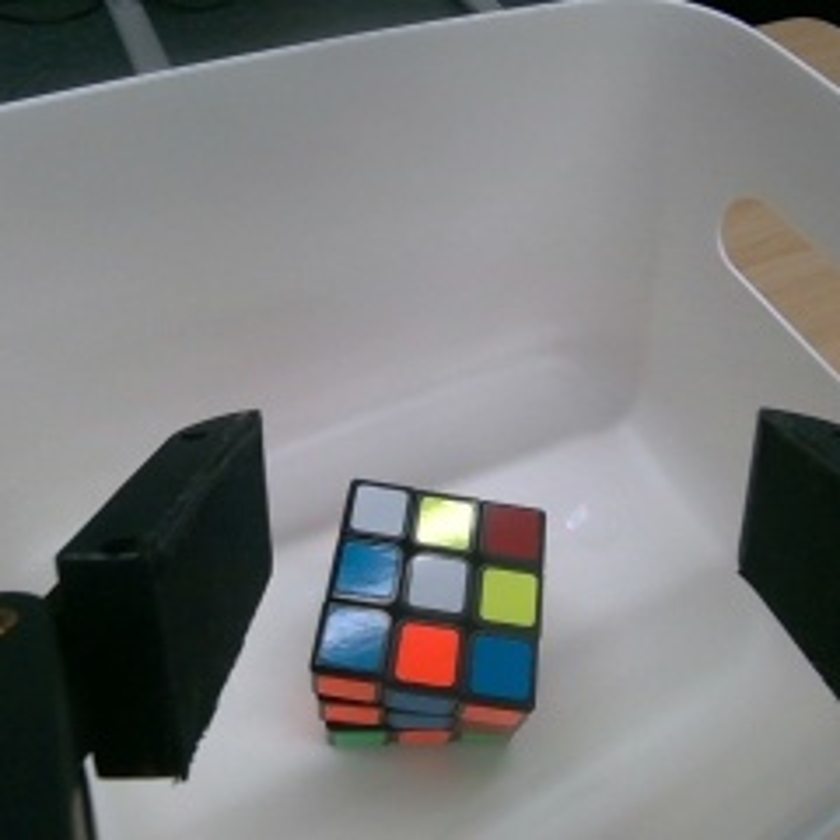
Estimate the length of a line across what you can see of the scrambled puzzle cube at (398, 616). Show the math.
Real span ≈ 5.4 cm
Endpoints: (323, 610), (536, 628)
Span in the image = √((536 - 323)² + (628 - 610)²) = 214 px
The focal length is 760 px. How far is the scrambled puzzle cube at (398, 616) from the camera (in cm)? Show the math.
Distance from the camera = focal length × real span / span in the image = 760 × 5.4 / 214 = 19.2 cm
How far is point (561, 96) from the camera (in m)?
0.223
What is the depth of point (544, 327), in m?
0.302
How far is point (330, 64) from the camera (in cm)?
18.5
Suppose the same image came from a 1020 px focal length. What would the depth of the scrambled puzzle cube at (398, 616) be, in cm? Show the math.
Distance from the camera = focal length × real span / span in the image = 1020 × 5.4 / 214 = 25.7 cm
